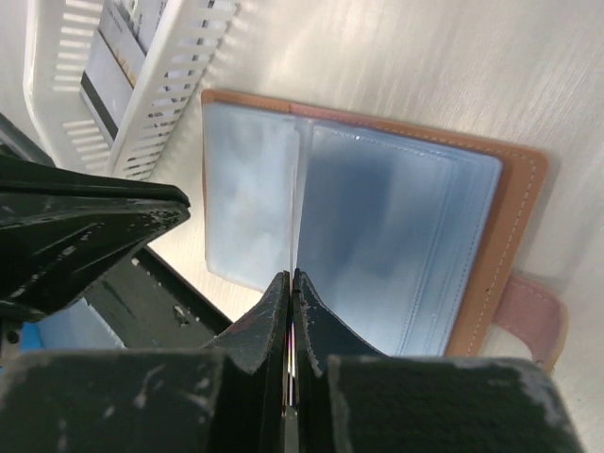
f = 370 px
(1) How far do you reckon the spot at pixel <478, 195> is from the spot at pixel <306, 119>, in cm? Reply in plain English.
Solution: The segment joining the spot at pixel <478, 195> and the spot at pixel <306, 119> has a length of 7.5 cm.
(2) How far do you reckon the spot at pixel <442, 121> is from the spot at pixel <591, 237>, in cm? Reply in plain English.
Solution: The segment joining the spot at pixel <442, 121> and the spot at pixel <591, 237> has a length of 5.7 cm.
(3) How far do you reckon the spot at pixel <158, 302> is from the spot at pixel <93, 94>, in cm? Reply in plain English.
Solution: The segment joining the spot at pixel <158, 302> and the spot at pixel <93, 94> has a length of 16.4 cm.
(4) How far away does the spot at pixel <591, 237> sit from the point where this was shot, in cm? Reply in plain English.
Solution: In camera coordinates, the spot at pixel <591, 237> has a depth of 10.8 cm.
